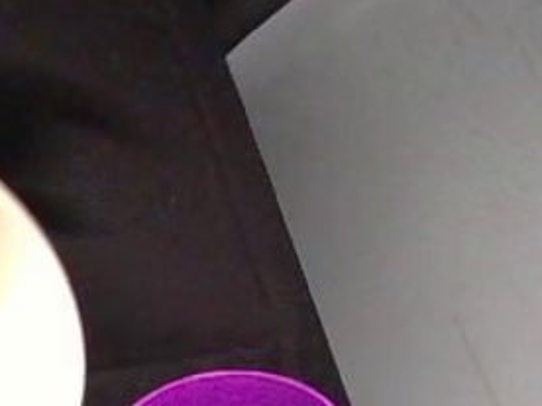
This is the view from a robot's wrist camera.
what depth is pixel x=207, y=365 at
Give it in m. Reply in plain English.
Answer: Measured from the camera, pixel x=207, y=365 is 0.396m away.
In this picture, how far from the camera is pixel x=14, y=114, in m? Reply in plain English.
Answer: In this image, the depth of pixel x=14, y=114 is roughly 0.378m.
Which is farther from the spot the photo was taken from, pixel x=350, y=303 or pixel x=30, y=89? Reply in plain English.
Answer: Between pixel x=350, y=303 and pixel x=30, y=89, the object deeper in the scene is pixel x=350, y=303.
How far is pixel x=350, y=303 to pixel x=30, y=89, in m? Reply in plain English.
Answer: In the real scene, pixel x=350, y=303 and pixel x=30, y=89 are separated by 0.503m, point to point.
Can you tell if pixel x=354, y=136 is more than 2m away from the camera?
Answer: No.
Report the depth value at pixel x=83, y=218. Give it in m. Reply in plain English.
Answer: From the look of it, pixel x=83, y=218 is 0.380m from the camera.
